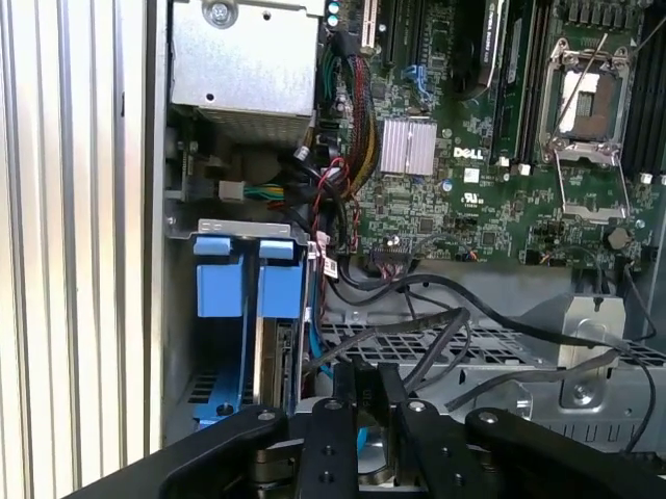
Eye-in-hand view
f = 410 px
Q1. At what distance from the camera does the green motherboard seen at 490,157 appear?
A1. 348mm.

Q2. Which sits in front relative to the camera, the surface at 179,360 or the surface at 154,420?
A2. The surface at 154,420.

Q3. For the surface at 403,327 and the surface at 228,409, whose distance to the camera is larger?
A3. The surface at 403,327.

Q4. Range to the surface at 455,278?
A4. 374mm.

